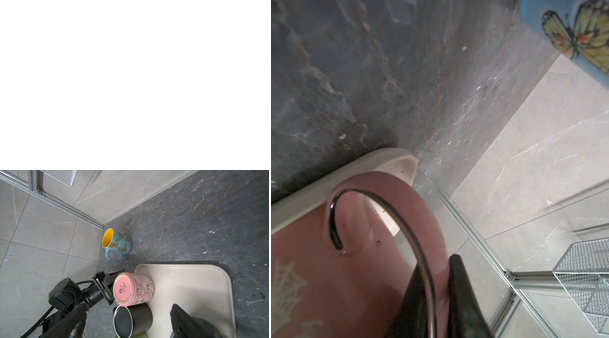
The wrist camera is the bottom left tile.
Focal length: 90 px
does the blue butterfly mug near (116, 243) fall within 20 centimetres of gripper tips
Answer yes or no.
no
